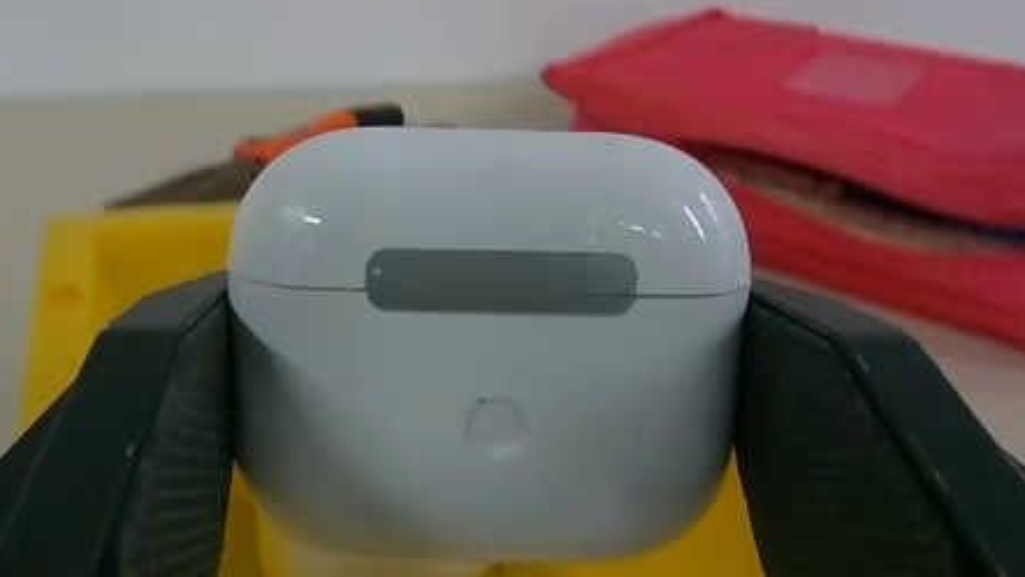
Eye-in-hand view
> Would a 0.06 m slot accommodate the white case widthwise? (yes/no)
yes
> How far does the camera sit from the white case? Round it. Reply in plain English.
The white case is at a depth of 0.09 m.
